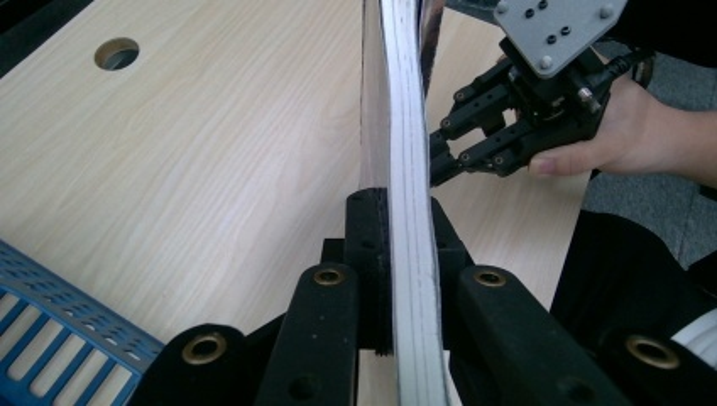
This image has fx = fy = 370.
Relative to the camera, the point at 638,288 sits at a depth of 14.0 inches.
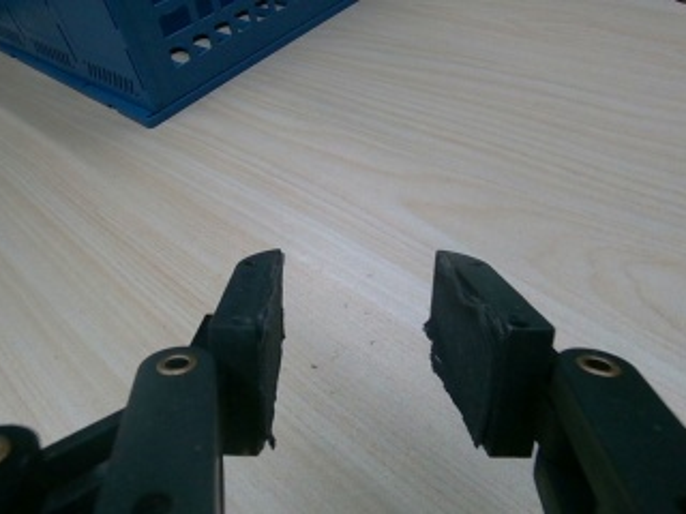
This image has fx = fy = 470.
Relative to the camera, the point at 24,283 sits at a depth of 7.9 inches.
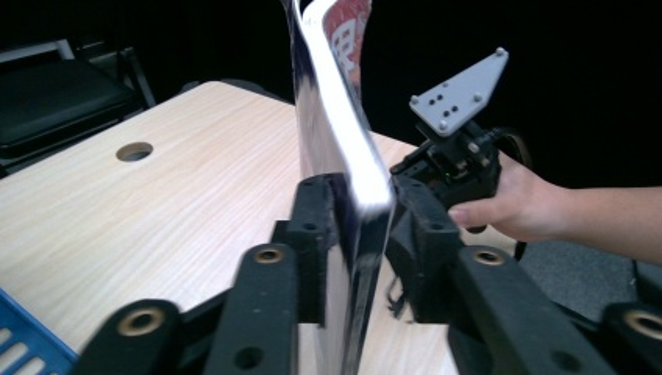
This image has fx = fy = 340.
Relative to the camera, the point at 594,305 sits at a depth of 43.9 inches.
